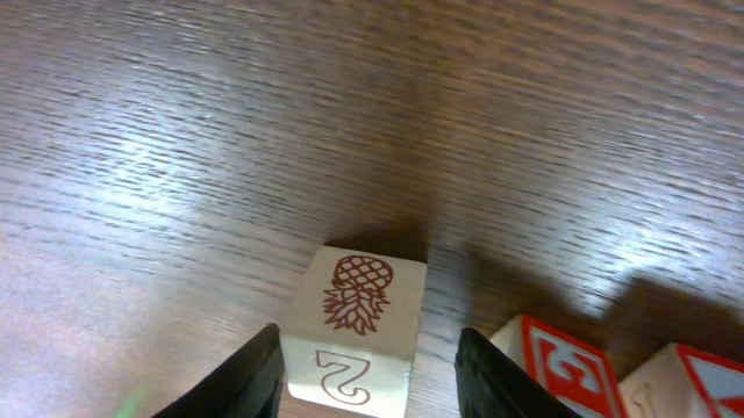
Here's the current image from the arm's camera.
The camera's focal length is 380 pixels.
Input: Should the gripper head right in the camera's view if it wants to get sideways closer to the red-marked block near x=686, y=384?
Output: Yes.
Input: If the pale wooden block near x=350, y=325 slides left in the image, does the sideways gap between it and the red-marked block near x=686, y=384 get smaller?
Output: No.
